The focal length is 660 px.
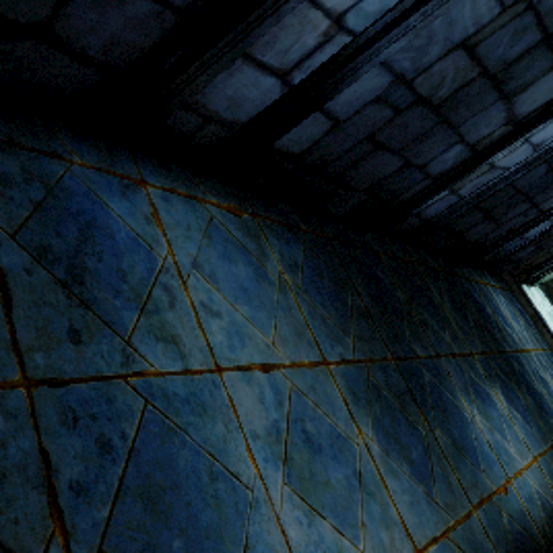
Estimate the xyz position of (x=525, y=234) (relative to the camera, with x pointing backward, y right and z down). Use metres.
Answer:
(-9.85, 3.56, -0.68)

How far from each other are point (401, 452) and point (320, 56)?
241 centimetres

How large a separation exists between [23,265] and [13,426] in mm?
616

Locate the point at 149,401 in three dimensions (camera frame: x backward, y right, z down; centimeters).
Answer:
(-259, -49, 45)

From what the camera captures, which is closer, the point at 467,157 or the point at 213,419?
the point at 213,419

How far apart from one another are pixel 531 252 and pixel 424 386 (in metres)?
6.77

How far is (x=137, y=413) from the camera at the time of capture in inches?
98.6

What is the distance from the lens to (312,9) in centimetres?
325

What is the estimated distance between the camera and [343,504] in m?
3.39

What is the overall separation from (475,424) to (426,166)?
2.17m

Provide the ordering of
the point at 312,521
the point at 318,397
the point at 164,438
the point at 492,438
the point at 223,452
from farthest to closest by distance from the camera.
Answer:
the point at 492,438 → the point at 318,397 → the point at 312,521 → the point at 223,452 → the point at 164,438

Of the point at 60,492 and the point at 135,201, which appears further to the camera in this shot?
the point at 135,201

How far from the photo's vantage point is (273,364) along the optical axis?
354 cm

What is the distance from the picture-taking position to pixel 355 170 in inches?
208

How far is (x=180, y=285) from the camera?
10.5 ft

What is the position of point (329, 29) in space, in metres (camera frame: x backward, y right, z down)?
(-3.46, 0.28, -1.35)

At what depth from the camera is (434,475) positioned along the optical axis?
449 cm

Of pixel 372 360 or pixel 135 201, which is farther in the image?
pixel 372 360

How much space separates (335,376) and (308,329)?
31cm

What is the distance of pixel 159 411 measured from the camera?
262cm

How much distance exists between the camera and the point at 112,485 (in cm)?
224

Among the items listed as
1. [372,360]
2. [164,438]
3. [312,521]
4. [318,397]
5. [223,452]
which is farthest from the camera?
[372,360]

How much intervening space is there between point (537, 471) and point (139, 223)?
4896 mm
